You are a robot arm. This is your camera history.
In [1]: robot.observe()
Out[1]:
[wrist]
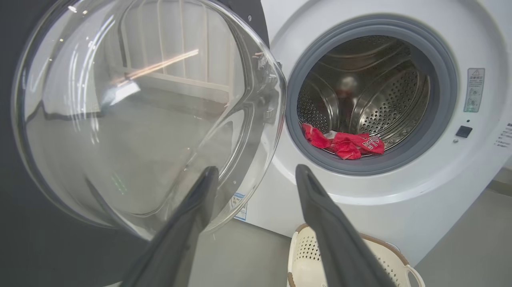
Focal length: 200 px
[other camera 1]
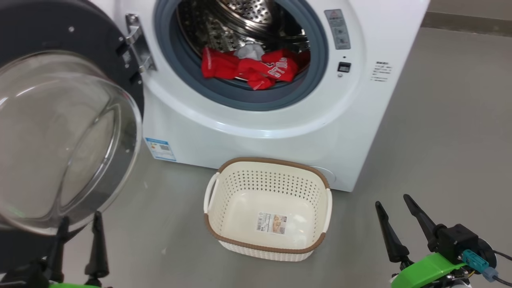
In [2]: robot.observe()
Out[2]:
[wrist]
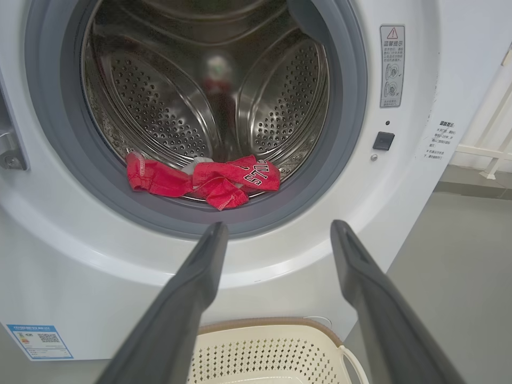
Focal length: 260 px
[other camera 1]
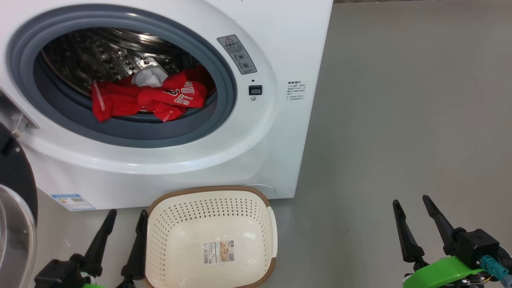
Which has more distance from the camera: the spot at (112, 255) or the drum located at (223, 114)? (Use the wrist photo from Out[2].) The drum located at (223, 114)
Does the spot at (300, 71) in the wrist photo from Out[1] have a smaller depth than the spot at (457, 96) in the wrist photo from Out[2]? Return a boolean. False
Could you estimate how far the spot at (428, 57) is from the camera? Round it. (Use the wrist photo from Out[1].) 34 centimetres
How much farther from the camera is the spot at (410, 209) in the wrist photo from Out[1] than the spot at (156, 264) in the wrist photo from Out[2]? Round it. 8 centimetres
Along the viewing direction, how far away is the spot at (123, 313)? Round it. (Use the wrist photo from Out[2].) 40 centimetres
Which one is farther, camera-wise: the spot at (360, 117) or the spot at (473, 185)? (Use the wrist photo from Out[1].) The spot at (360, 117)
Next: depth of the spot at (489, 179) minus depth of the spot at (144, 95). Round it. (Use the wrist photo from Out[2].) 86 centimetres
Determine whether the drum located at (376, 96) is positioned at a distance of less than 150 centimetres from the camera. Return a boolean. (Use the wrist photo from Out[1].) True
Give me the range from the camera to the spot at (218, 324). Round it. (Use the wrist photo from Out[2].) 44 centimetres
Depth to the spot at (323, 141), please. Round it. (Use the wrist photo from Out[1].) 55 centimetres
